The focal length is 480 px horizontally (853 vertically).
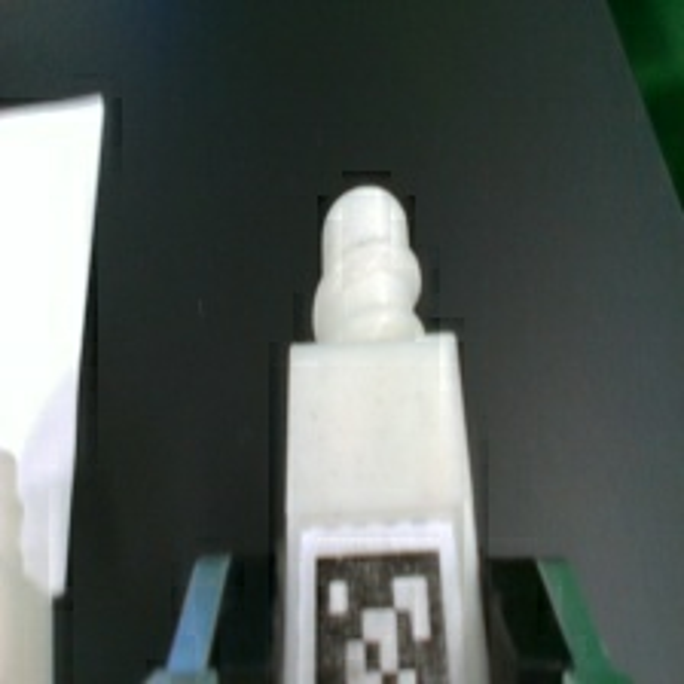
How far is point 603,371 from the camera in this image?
0.598 ft

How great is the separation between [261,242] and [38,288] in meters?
0.09

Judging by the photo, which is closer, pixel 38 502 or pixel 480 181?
pixel 38 502

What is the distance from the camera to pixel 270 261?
194mm

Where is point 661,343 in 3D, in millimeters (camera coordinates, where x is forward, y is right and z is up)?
(186, 121, -2)

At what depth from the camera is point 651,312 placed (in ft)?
0.62

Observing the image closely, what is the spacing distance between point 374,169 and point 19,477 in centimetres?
14.7

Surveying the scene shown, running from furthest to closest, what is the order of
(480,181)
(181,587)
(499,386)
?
(480,181), (499,386), (181,587)

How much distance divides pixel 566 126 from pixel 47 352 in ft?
0.72

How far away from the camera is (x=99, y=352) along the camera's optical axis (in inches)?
7.12

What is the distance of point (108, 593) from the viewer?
0.16 meters

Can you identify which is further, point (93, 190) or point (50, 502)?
point (93, 190)

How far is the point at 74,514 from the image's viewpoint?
0.536 ft

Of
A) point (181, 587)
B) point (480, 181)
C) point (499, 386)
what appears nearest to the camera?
point (181, 587)

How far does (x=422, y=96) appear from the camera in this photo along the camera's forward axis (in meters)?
0.22

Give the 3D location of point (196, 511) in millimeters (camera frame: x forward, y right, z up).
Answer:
(164, -51, -34)

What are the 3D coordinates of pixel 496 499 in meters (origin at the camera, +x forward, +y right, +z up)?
(0.167, 0.052, -0.032)

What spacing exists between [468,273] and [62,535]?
0.511ft

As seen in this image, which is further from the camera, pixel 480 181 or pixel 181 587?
pixel 480 181

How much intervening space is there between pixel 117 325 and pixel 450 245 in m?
0.13

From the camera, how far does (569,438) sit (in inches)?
6.86

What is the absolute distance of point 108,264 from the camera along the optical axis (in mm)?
192
